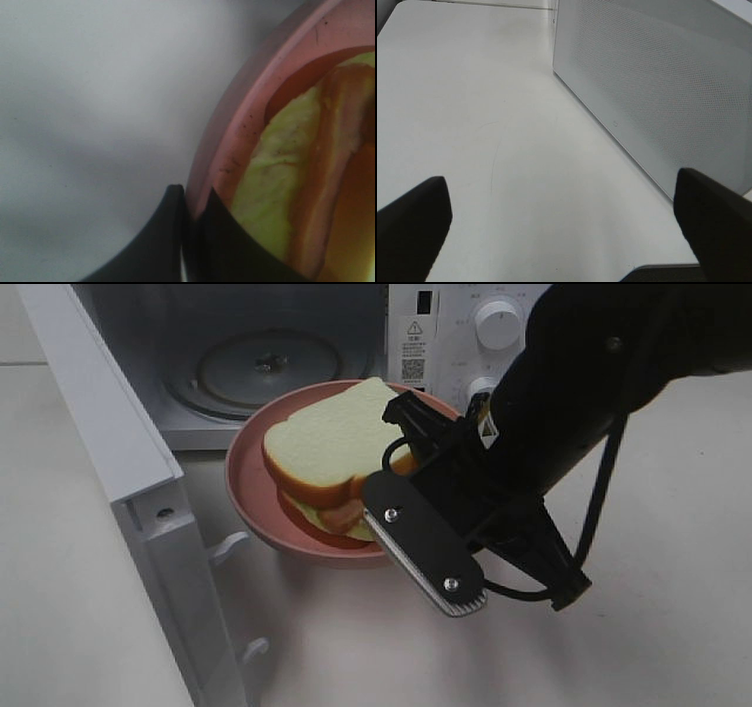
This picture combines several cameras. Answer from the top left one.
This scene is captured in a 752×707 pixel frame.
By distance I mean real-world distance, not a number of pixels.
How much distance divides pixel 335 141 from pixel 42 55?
0.161m

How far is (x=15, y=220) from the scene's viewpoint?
0.652 feet

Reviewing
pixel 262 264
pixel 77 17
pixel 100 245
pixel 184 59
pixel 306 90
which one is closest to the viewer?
pixel 262 264

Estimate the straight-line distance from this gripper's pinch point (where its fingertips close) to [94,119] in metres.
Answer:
0.105

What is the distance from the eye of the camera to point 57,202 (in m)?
0.205

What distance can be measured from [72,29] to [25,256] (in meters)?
0.161

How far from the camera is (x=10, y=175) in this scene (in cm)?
18.8

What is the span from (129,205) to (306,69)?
16.9 cm

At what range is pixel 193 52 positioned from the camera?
0.205 metres

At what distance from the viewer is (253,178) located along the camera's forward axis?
0.111m

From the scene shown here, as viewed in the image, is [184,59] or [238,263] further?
[184,59]

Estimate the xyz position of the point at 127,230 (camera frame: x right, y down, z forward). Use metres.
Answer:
(-0.048, 0.080, 0.234)

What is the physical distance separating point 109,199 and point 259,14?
175 mm

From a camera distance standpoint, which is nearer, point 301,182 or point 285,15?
point 301,182

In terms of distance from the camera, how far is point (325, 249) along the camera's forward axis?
11.7 centimetres

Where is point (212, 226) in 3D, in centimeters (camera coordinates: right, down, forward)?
(0.7, 2.8, 8.5)

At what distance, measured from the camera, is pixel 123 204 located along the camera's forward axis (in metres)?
0.225

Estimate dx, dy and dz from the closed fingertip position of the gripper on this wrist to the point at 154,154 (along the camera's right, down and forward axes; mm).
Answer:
(-26, -12, 100)

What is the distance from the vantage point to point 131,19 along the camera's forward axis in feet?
0.603

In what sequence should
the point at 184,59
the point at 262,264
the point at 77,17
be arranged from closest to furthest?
the point at 262,264, the point at 77,17, the point at 184,59

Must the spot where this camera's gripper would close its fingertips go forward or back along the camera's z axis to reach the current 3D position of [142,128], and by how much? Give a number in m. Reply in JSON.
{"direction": "forward", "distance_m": 0.089}

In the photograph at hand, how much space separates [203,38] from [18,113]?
12.8 cm

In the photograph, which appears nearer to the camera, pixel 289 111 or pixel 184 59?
pixel 289 111

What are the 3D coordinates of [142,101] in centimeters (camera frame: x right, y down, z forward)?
(-3.1, -2.0, 20.3)

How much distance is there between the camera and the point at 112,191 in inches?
8.57

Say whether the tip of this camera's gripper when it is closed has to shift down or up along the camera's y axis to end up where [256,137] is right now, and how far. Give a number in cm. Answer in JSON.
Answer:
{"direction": "up", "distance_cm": 2.8}

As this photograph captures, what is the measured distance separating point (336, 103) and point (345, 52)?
1.9 cm
